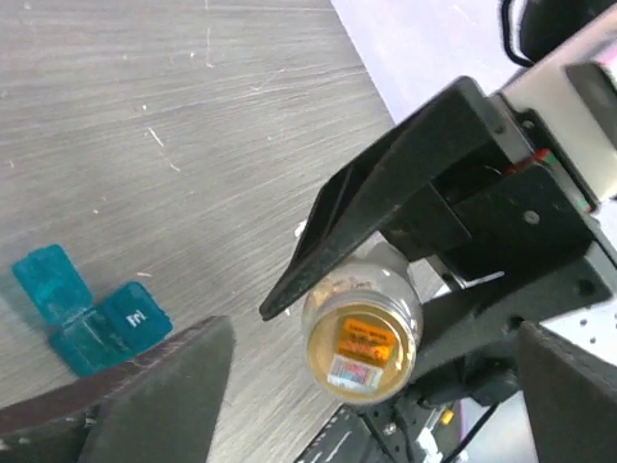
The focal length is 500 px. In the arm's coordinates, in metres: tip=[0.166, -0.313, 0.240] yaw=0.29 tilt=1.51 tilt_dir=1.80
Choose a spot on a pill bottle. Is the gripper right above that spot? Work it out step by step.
Pill bottle: at (362, 331)
Where the gripper would land: (73, 455)
Offset right in the picture ≈ 0.014 m
Offset up in the picture ≈ 0.011 m
Picture right, in the arm's axes = (cos(yaw), sin(yaw)) = (cos(0.29), sin(0.29)) = (0.958, 0.286)
Picture up, in the arm's axes = (-sin(yaw), cos(yaw)) = (-0.286, 0.958)
Move = offset right × picture right + offset up × picture up = 0.014 × (0.958, 0.286) + 0.011 × (-0.286, 0.958) = (0.010, 0.015) m
Goal = tip + move = (0.166, -0.313) + (0.010, 0.015) = (0.176, -0.298) m
Length of the move = √(0.010² + 0.015²) = 0.018 m
Lined up (within 0.02 m)? 0.018 < 0.02, so yes
